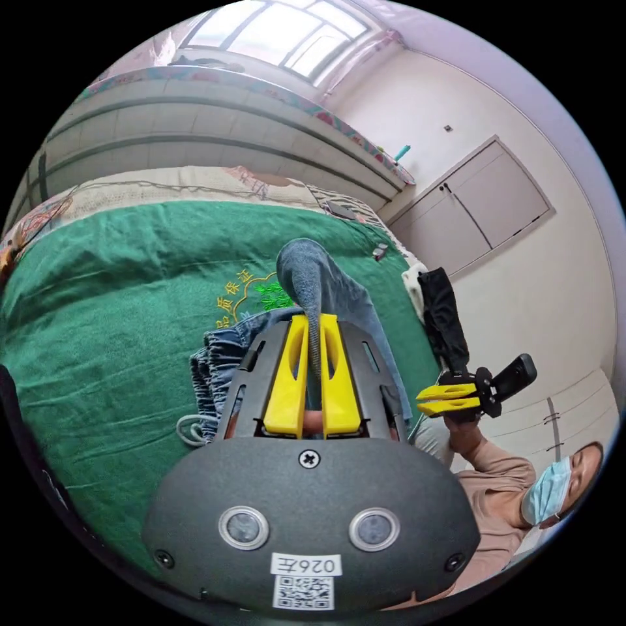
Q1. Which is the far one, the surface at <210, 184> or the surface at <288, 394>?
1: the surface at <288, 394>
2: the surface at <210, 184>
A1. 2

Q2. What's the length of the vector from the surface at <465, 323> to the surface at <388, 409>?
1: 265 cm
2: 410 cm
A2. 1

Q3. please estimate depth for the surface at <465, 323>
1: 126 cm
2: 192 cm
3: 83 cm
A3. 2

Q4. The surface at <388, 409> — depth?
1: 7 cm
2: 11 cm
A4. 1

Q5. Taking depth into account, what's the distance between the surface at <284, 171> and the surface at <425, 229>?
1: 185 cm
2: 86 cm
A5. 1

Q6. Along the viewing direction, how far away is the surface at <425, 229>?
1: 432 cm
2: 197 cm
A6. 2

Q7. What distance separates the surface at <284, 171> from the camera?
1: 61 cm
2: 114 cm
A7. 2

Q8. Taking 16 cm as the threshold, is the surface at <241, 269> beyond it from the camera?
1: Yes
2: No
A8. 1

